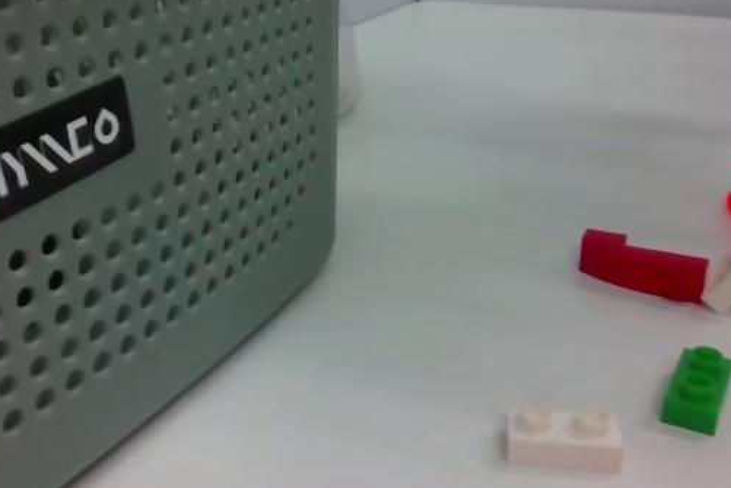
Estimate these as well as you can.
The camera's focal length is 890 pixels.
<question>Distance from camera: which is greater, the dark red block seen at <644, 266> or the white block seen at <563, 439>?</question>
<answer>The dark red block.</answer>
<question>Measure the width of the white block seen at <563, 439> from the image. Measure in cm.</question>
<answer>1.8 cm.</answer>
<question>How far is the green block seen at <699, 389> from where the picture was taken? Measure in cm.</question>
<answer>27.2 cm.</answer>
<question>I'd like to know the distance between the dark red block seen at <644, 266> and the green block seen at <699, 389>. Measure in cm.</question>
<answer>8.5 cm.</answer>
